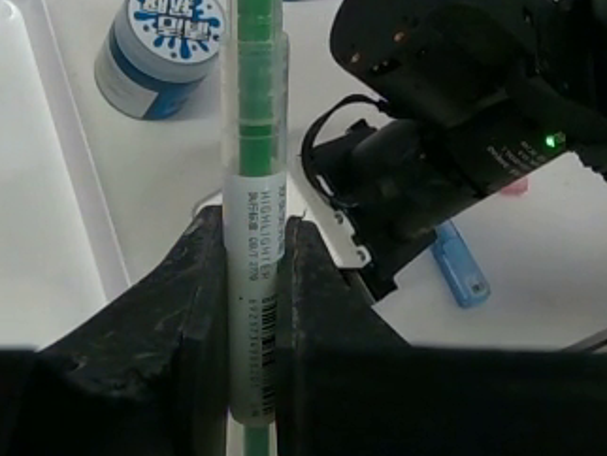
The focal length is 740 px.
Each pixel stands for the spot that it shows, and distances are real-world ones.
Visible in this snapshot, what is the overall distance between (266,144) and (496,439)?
7.8 centimetres

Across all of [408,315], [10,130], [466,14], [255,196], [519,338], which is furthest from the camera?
[519,338]

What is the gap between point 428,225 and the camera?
364 mm

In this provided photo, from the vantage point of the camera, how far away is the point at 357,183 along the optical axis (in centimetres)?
35.8

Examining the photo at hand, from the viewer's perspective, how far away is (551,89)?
0.27 m

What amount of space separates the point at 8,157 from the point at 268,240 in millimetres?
340

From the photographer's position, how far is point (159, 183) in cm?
45.2

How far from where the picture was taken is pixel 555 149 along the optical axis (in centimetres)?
30.3

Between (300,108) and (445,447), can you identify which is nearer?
(445,447)

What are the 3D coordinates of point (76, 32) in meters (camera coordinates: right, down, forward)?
(-0.144, -0.124, 0.458)

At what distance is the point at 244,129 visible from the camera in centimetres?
10.5

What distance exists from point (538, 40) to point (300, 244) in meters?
0.20

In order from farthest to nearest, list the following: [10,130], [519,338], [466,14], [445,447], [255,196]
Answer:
1. [519,338]
2. [10,130]
3. [466,14]
4. [255,196]
5. [445,447]

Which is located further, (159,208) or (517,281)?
(517,281)

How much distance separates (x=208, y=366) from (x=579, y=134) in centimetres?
22.5

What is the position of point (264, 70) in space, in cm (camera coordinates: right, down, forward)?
(-0.5, -2.2, 10.2)

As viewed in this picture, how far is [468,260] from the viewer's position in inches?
20.74

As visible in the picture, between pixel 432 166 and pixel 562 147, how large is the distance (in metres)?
0.06

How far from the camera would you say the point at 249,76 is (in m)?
0.10

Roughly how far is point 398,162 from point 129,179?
18.0 centimetres

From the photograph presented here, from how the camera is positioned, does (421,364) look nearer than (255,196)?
Yes

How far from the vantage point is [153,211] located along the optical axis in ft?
1.46

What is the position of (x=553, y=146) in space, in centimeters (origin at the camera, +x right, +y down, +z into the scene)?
(10.2, -3.4, 30.3)
